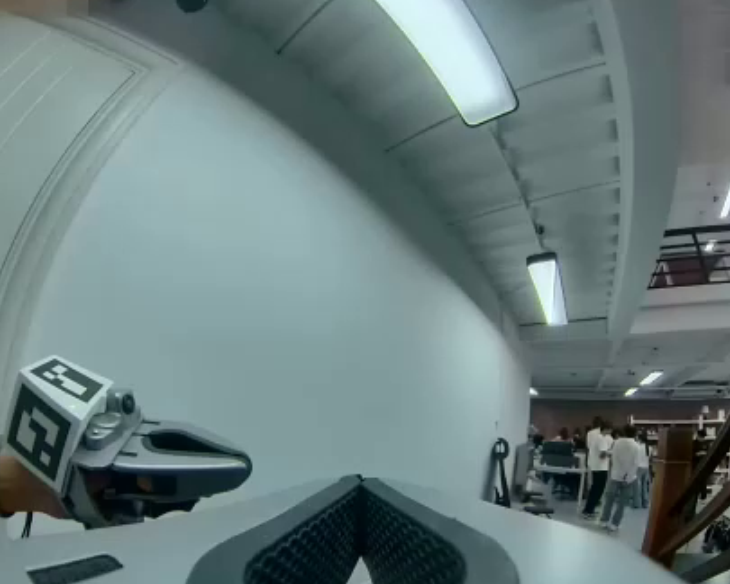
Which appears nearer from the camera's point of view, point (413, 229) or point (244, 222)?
point (244, 222)

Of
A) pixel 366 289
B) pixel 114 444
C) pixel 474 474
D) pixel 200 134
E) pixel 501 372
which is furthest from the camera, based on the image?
pixel 501 372

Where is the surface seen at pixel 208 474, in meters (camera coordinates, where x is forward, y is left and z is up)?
(0.162, 0.123, -0.137)

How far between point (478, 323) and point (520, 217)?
882 millimetres

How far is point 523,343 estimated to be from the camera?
137.46 inches

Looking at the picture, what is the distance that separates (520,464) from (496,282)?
230.2 cm

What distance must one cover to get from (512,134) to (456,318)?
114.6 centimetres

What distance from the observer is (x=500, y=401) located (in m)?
2.40

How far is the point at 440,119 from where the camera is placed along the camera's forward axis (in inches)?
49.83

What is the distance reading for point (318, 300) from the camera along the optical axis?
93.9cm

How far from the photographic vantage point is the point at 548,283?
67.12 inches

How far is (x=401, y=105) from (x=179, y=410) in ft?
4.95

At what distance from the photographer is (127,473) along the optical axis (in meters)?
0.13

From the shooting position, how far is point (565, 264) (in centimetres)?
207.5

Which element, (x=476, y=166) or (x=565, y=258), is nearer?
(x=476, y=166)

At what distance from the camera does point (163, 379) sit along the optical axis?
1.743 ft

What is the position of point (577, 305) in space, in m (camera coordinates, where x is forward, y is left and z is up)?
(2.640, -2.394, -0.066)

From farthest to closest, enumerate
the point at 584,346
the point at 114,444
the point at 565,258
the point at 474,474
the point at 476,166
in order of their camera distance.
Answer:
1. the point at 584,346
2. the point at 565,258
3. the point at 474,474
4. the point at 476,166
5. the point at 114,444

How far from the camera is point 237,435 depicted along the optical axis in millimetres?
626

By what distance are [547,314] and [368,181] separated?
1.90m

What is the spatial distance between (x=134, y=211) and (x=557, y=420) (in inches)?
269.57

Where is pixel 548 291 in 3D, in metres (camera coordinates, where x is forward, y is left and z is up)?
(1.794, -1.340, 0.048)
